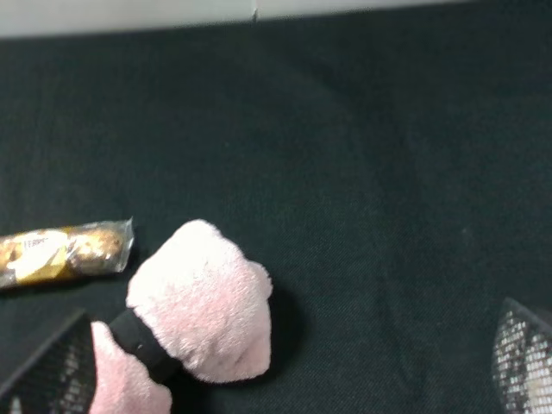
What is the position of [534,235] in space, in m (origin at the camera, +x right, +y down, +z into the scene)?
(0.214, 0.022, 0.442)

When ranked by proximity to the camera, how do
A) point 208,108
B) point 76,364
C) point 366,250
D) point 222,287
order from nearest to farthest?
point 76,364 < point 222,287 < point 366,250 < point 208,108

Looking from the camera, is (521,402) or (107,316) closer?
(521,402)

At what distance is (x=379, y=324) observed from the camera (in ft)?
1.33

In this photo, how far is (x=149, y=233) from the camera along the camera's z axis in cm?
46.1

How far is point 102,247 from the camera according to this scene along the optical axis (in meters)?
0.43

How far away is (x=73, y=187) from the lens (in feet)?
1.61

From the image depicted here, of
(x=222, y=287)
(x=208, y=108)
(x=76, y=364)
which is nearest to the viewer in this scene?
(x=76, y=364)

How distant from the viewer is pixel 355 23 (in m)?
0.60

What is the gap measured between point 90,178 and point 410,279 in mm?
303

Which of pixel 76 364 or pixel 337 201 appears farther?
pixel 337 201

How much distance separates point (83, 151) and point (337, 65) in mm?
276

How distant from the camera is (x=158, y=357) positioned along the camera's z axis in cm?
34.7

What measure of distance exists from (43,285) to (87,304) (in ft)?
0.14

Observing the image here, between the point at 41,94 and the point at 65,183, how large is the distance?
0.420 feet

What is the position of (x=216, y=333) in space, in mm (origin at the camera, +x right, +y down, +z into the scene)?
(-40, 82, 346)

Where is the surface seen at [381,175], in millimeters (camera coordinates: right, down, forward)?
(96, -30, 483)

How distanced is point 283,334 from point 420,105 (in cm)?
27.2

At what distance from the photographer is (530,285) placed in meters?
0.42

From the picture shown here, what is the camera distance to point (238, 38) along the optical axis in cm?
59.8

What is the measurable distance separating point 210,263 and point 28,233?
176 mm

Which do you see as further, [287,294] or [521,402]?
[287,294]

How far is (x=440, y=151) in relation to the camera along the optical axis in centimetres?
49.5
